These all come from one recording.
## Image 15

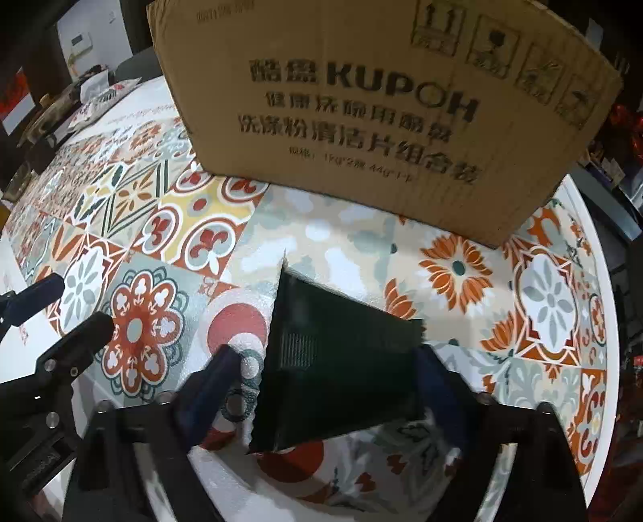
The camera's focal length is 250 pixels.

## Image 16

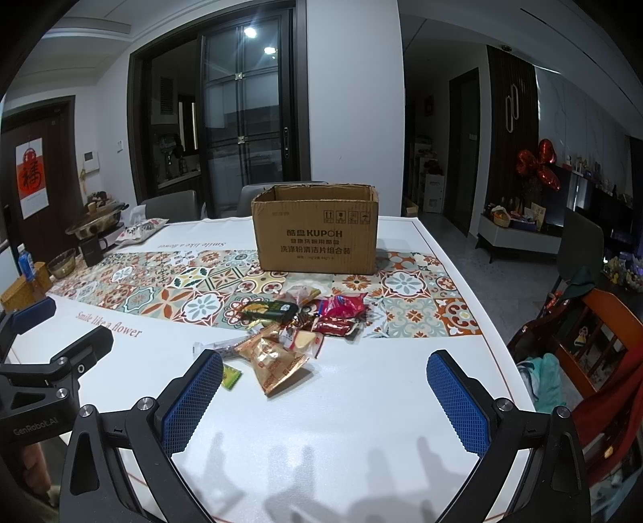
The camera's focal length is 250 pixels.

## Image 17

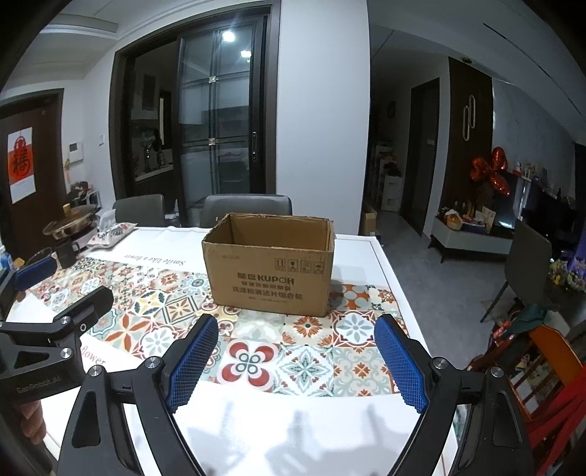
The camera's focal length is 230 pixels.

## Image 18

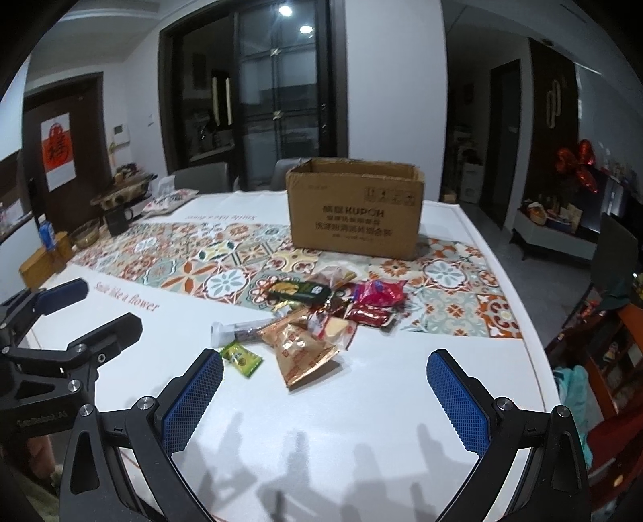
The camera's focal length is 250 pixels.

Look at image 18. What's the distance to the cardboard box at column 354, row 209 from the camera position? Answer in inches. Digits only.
16
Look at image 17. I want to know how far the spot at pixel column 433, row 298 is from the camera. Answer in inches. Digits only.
61
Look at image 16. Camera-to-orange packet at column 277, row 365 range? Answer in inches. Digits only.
11
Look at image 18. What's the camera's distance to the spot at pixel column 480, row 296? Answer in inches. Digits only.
13
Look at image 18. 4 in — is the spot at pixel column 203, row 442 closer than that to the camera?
No.
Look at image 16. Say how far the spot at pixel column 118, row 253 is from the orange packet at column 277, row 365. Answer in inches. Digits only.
33
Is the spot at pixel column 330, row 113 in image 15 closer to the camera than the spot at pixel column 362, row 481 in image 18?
Yes.
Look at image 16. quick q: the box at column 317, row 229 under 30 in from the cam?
Yes.
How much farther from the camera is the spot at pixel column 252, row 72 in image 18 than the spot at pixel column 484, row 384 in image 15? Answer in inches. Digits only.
45
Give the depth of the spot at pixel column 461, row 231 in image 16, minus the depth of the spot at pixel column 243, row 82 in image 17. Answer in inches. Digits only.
60
